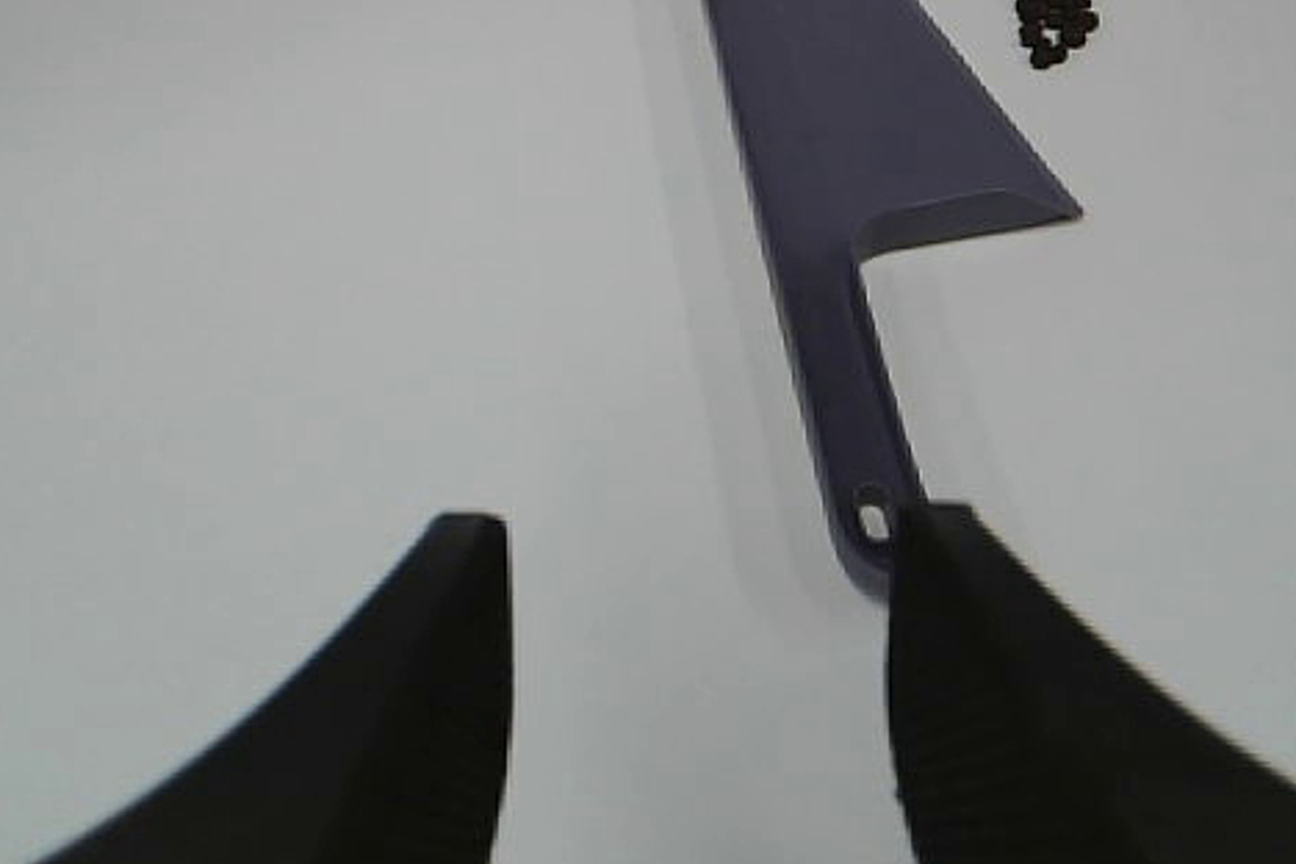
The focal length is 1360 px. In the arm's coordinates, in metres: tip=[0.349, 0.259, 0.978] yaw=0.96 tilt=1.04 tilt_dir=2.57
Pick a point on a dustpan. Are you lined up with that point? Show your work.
Dustpan: at (862, 142)
Going straight down, the gripper lands: below the picture
Error right in the picture ~ 0.054 m
Error up in the picture ~ 0.309 m
Picture right, in the arm's axes = (cos(yaw), sin(yaw)) = (cos(0.96), sin(0.96)) = (0.574, 0.819)
Picture up, in the arm's axes = (-sin(yaw), cos(yaw)) = (-0.819, 0.574)
Move = error right * picture right + error up * picture up = 0.054 * (0.574, 0.819) + 0.309 * (-0.819, 0.574) = (-0.222, 0.222) m
New position = tip + move = (0.349, 0.259) + (-0.222, 0.222) = (0.127, 0.481) m
Length of the move = sqrt((-0.222)**2 + 0.222**2) = 0.314 m
Lined up (within 0.02 m)? 0.314 >= 0.02, so no
